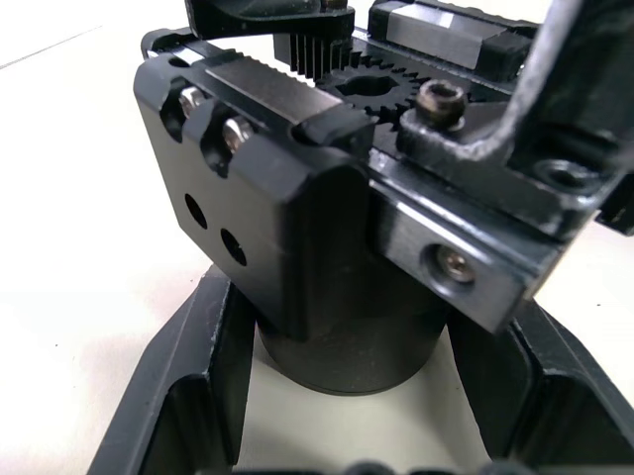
Input: The spot at (524, 369) and the spot at (423, 398): how much farther off is the second one (centimetres)?
Output: Roughly 2.8 cm farther from the camera.
Input: How far is the spot at (524, 369) from the spot at (205, 185) (centimetres)?
Output: Roughly 5.6 cm in a straight line.
Input: What depth does the camera see the spot at (207, 194) at (centimetres)?
Output: 5.6 cm.
Input: Which one is closer to the lens, the spot at (377, 419) or the spot at (205, 185), in this image?
Output: The spot at (205, 185) is the nearer one.
Input: For this image, is the camera closer to the spot at (600, 428) or not, when compared with the spot at (90, 433)? (yes/no)
Output: yes
